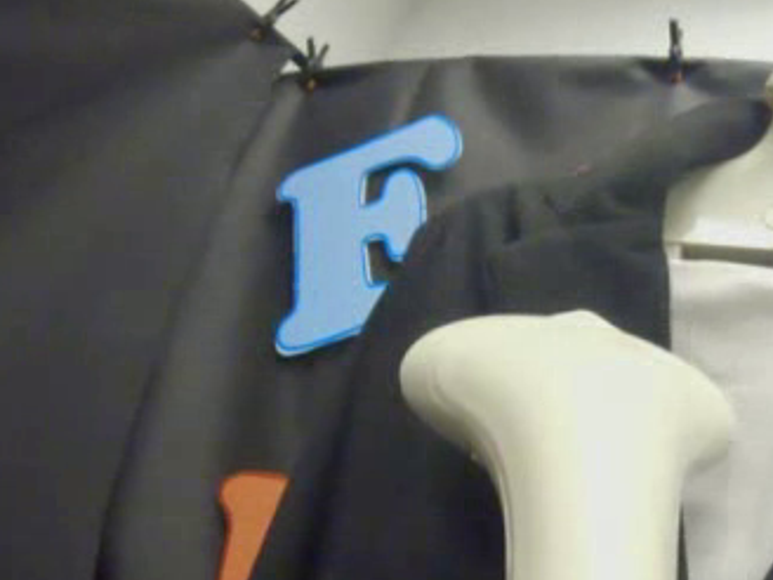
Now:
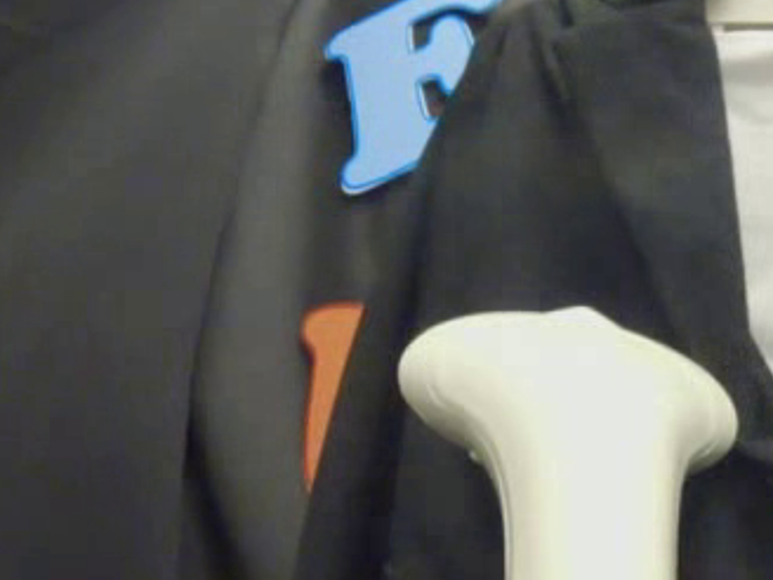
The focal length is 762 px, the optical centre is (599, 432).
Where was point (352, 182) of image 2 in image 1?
[286, 342]
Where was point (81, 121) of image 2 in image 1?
[24, 232]
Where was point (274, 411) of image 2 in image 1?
[185, 572]
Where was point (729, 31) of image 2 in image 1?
[686, 258]
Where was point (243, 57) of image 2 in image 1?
[196, 185]
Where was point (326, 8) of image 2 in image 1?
[285, 141]
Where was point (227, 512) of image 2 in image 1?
out of view
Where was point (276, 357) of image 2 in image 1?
[192, 516]
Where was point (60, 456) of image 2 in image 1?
out of view
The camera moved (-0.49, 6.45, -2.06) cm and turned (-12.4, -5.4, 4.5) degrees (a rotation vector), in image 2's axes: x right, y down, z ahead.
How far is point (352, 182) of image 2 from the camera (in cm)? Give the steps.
Match in image 1: (286, 342)
Lens distortion: too large to triangulate
Depth by eye ~ 84.2 cm
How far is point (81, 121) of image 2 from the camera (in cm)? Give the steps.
Match in image 1: (24, 232)
Lens distortion: too large to triangulate
Depth by eye ~ 61.8 cm
